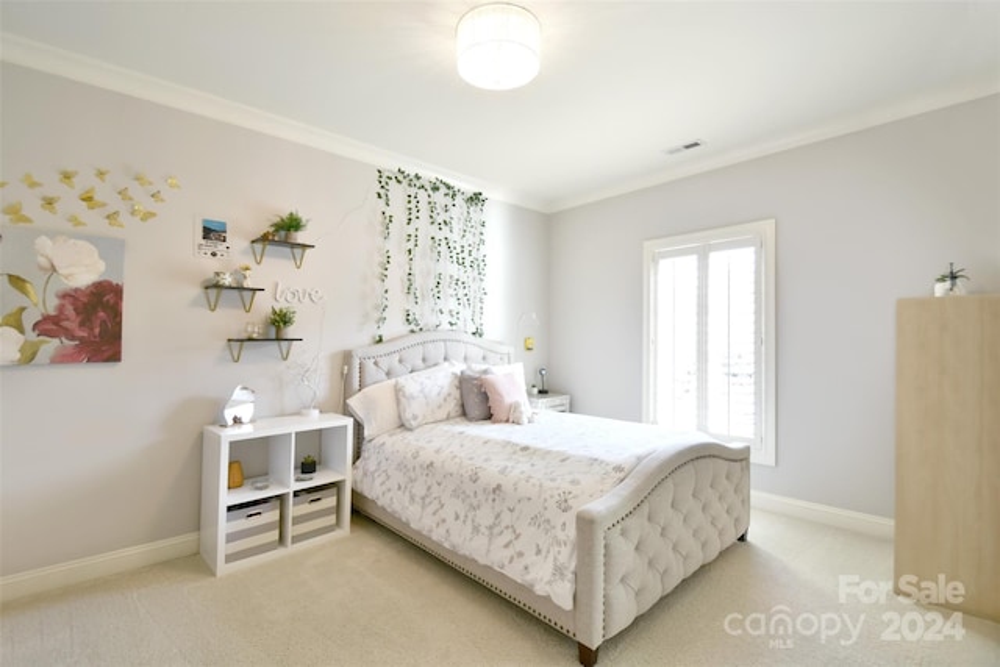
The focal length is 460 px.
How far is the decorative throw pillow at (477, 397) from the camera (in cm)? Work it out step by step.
Opposite edges: (471, 367), (477, 421)
Actual span ≈ 39.8 cm
Apparent span = sqrt((477 - 471)^2 + (421 - 367)^2) = 54 px
Distance = focal length * actual span / apparent span = 460 * 39.8 / 54 = 339.0 cm
